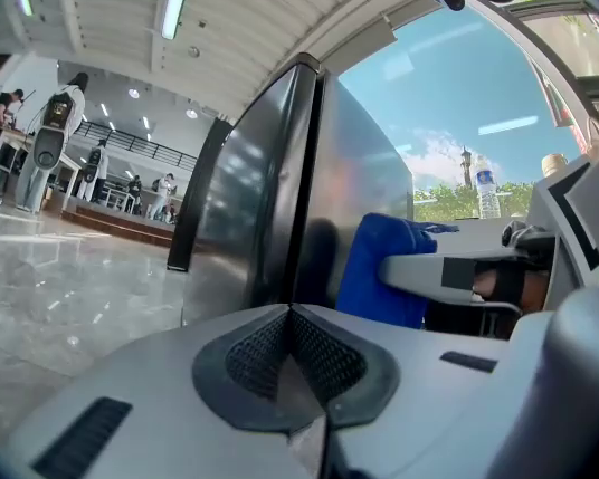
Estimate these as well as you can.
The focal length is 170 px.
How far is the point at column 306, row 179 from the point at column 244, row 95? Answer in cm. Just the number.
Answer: 372
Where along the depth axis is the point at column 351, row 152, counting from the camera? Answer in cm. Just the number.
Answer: 19
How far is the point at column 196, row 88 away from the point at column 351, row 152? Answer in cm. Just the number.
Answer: 387
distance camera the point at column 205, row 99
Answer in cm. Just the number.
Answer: 229
